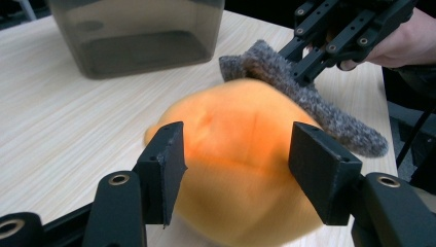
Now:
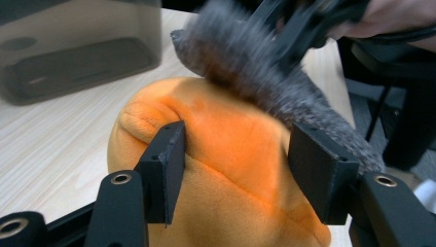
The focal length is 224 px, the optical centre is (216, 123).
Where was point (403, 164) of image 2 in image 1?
[431, 188]
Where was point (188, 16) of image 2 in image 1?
[237, 18]
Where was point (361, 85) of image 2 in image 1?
[395, 107]
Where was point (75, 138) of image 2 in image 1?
[139, 113]
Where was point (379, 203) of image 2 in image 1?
on the gripper
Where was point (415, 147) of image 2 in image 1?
out of view
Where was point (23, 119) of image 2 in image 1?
[96, 91]
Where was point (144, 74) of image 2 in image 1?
[197, 66]
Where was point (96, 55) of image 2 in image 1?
[162, 43]
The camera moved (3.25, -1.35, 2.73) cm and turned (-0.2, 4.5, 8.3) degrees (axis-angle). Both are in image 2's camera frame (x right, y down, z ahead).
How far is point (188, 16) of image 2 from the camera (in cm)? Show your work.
Same point in image 1: (237, 18)
Lens distortion: small
Corrected for the turn = (237, 18) rotated by (0.2, -4.5, -8.3) degrees = (204, 17)
Parallax in x = 204 - 188 = 16 px
Pixels from centre = 204 - 216 = -12 px
Depth = (focal length * move right - pixels from centre * move ahead) / parallax = (224 * 3.25 - (-12) * 2.73) / 16 = (728 - (-32.76)) / 16 = 760.76 / 16 = 47.5 cm
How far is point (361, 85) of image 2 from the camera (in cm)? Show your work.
Same point in image 1: (395, 107)
Lens distortion: small
Corrected for the turn = (395, 107) rotated by (0.2, -4.5, -8.3) degrees = (364, 84)
Parallax in x = 364 - 361 = 3 px, too small to triangulate
Estimated depth ≈ 137.8 cm
